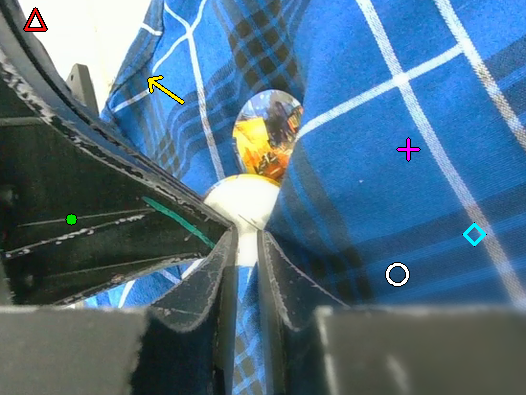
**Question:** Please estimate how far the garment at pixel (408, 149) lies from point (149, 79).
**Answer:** 18.8 cm

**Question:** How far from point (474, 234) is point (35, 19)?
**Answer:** 57.0 cm

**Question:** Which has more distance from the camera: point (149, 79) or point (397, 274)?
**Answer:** Point (149, 79)

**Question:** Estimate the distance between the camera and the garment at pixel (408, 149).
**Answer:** 11.7 cm

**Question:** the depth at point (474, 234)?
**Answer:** 10.6 cm

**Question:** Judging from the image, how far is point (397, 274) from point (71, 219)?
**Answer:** 10.8 cm

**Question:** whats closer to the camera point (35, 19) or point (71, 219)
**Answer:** Point (71, 219)

